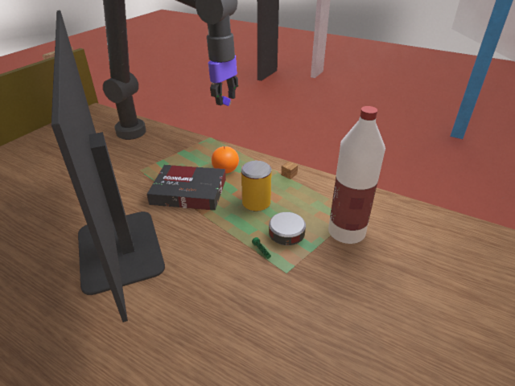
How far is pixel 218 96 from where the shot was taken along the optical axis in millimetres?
1045

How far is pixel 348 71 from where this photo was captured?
162.69 inches

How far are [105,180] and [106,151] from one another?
6.2 centimetres

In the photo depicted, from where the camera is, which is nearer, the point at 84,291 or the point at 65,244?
the point at 84,291

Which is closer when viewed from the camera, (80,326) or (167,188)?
(80,326)

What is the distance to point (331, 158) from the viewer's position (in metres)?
2.743

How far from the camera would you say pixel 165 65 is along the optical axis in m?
4.292

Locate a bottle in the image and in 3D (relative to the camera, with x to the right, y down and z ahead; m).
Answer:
(356, 178), at (0.200, -0.028, 0.778)

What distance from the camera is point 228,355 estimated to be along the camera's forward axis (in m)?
0.671

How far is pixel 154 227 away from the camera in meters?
0.918

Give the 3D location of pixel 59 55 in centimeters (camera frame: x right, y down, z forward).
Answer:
(-29.4, -20.5, 57.5)

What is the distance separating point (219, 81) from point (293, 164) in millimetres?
302

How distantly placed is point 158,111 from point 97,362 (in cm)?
294.2

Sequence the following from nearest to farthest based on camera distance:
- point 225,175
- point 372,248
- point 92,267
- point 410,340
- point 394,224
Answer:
point 410,340 < point 92,267 < point 372,248 < point 394,224 < point 225,175

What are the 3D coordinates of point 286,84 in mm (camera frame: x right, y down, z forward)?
(291, -1074, 3835)

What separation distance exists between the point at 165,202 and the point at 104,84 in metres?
0.464

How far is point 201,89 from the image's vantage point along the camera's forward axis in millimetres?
3745

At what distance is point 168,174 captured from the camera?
104.6 centimetres

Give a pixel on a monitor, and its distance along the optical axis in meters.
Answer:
(143, 232), 0.903 meters
